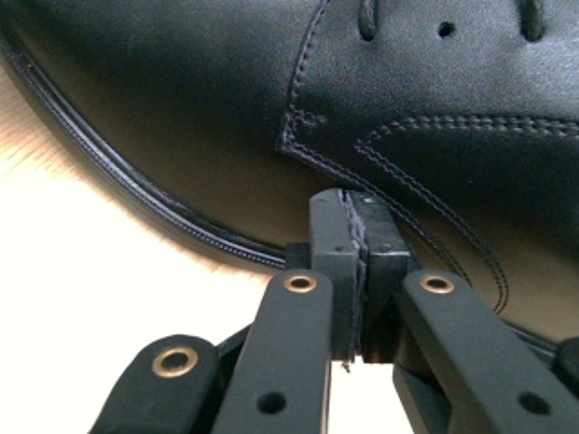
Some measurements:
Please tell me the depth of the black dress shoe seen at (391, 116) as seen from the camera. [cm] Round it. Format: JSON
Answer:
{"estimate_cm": 9}
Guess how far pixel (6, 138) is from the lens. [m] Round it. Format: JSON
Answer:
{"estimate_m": 0.14}
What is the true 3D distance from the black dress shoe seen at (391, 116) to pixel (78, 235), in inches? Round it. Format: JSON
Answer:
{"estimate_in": 4}
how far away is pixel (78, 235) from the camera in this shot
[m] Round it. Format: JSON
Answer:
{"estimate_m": 0.13}
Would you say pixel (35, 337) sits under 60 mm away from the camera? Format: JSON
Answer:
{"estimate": false}
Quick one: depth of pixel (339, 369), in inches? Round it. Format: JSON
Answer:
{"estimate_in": 5}
